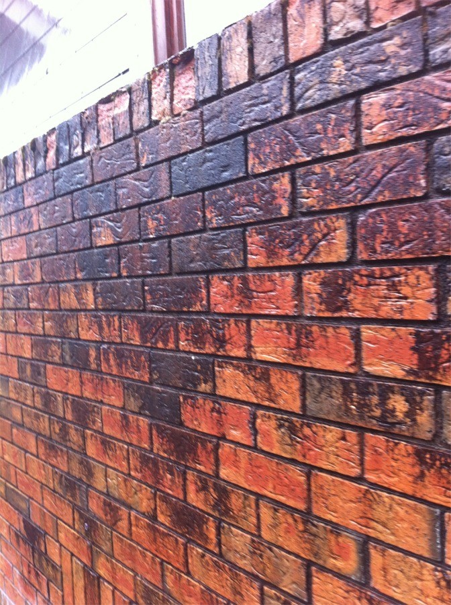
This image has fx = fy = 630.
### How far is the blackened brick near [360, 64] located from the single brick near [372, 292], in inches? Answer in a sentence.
The distance is about 11.8 inches.

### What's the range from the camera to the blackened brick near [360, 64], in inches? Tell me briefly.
Close to 32.7 inches.

